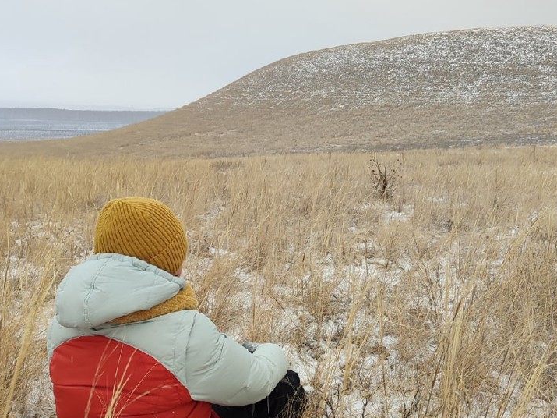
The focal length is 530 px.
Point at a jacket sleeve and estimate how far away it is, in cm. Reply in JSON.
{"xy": [230, 366], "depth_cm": 131.7}
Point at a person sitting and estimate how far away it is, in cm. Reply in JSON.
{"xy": [154, 388], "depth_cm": 123.2}
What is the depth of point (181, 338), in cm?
126.9
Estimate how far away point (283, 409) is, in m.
1.53
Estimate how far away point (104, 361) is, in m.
1.23
